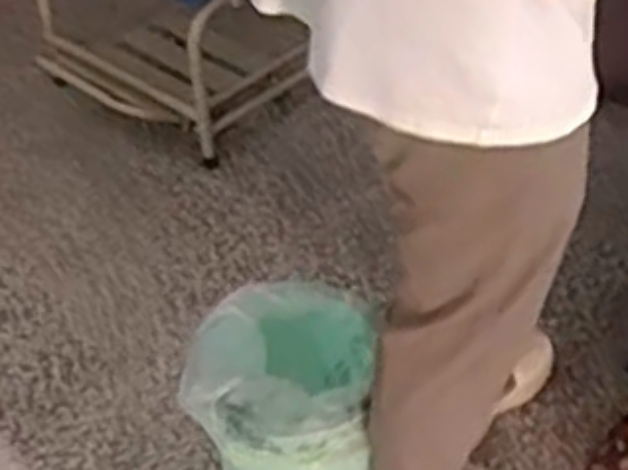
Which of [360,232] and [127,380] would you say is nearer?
[127,380]

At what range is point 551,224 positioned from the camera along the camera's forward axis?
3.644ft

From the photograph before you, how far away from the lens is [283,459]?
4.673 ft

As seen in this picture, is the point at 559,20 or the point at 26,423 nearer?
the point at 559,20

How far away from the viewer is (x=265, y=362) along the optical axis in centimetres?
152.3

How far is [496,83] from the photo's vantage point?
0.96 m

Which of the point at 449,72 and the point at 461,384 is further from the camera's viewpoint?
the point at 461,384

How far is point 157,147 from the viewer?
229.2cm

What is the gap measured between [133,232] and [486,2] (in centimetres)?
130.3

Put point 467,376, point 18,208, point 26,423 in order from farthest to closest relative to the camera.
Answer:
point 18,208
point 26,423
point 467,376

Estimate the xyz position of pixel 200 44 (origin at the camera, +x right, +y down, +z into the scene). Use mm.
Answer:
(-205, -343, 2089)

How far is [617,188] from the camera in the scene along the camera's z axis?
206.6 cm

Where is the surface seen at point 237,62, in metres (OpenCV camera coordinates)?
(-0.146, -0.331, 2.222)

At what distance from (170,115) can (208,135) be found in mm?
91

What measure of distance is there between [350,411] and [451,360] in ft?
0.73

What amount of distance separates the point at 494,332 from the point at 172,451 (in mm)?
690

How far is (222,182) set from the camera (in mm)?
2241

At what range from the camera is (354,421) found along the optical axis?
1410 millimetres

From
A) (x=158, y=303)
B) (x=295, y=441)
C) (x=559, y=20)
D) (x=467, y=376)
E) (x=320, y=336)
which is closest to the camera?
(x=559, y=20)

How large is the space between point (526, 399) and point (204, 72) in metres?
0.85

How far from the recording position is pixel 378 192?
82.07 inches

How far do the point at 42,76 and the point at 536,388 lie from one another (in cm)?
123.9

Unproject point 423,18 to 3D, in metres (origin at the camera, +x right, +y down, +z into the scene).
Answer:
(0.091, -0.179, 0.956)
